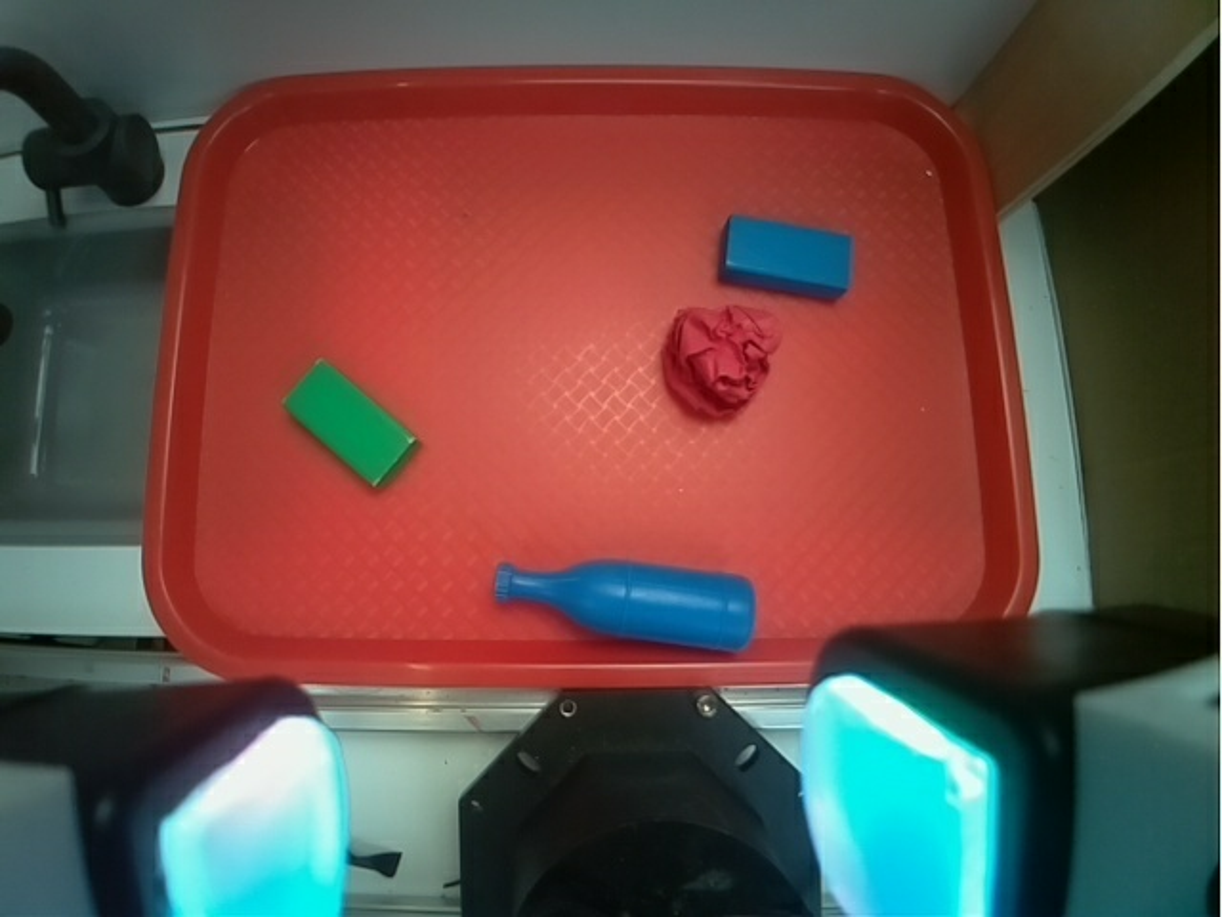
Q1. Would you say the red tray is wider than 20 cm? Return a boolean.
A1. True

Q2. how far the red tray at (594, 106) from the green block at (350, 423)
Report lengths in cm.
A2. 19.7

